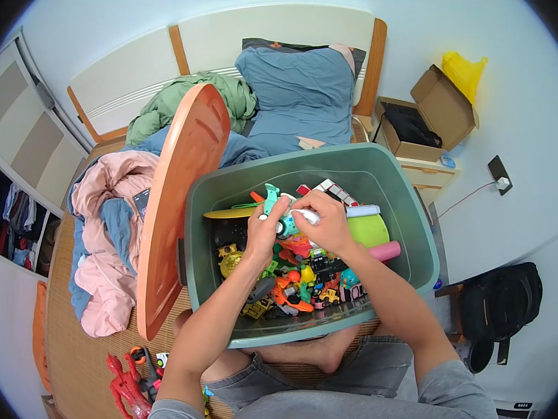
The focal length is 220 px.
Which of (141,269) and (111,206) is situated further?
(111,206)

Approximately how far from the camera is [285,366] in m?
0.49

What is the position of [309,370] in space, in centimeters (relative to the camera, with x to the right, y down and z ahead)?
(9.1, 46.7, 49.5)

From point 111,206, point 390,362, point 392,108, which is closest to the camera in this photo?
point 390,362

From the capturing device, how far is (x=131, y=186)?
58.1cm

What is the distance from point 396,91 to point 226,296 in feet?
3.32

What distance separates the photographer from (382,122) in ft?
2.63

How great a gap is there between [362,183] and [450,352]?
50.0 cm

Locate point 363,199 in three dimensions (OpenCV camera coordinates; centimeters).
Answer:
(25.1, -3.2, 60.4)

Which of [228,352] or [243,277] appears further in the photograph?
[228,352]

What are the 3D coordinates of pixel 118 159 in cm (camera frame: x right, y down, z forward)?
(-50.3, -16.3, 52.3)

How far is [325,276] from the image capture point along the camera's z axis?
0.54 m

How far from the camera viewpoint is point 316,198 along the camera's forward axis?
0.34m

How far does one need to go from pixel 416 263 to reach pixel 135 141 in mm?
1123

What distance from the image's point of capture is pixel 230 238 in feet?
1.62

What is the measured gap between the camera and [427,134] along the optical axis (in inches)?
27.69

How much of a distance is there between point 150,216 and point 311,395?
40.6 cm

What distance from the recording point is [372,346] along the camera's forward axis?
0.45 m

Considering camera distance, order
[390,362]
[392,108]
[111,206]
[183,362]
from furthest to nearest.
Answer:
[392,108] > [111,206] > [390,362] > [183,362]

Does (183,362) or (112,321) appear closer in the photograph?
(183,362)

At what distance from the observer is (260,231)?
34.0 centimetres

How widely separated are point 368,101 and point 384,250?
672 millimetres

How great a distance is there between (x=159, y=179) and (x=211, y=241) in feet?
0.91
